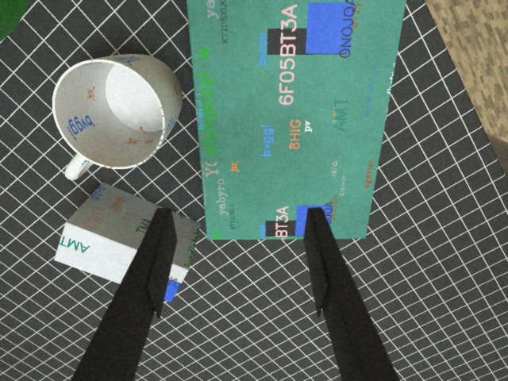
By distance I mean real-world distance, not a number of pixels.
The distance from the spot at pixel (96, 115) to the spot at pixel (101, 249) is 10.8 centimeters.
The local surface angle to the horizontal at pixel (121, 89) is 0°.
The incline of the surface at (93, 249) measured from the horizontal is 0°.
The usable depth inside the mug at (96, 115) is 7.5 centimeters.
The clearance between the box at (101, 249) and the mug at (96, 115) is 2.6 centimeters.
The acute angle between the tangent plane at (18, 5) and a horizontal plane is 82°.
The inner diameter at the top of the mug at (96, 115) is 6.9 centimeters.
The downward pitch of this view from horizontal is 63°.
